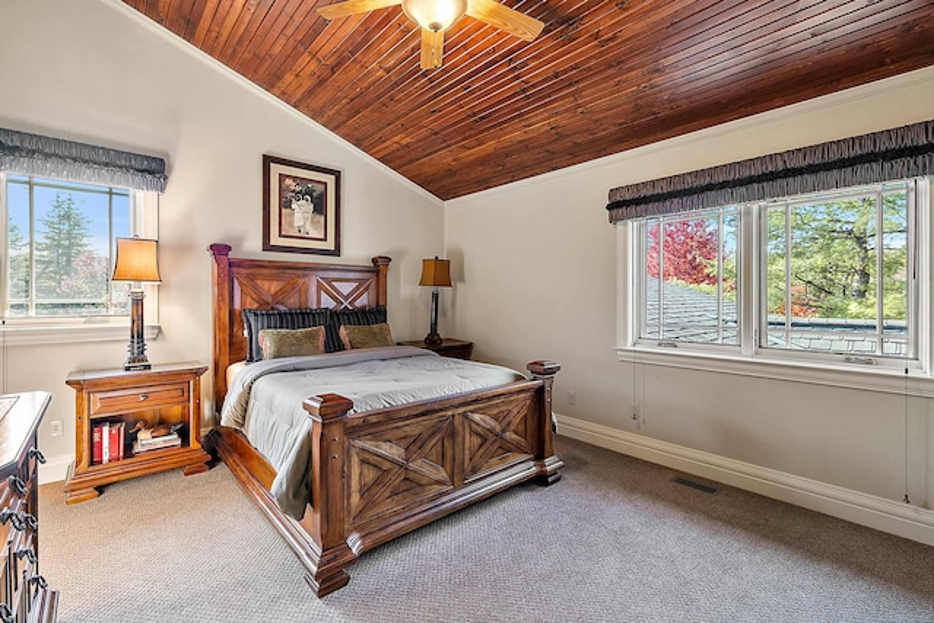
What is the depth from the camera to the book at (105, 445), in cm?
284.4
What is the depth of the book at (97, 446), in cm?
281.4
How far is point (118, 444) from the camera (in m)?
2.879
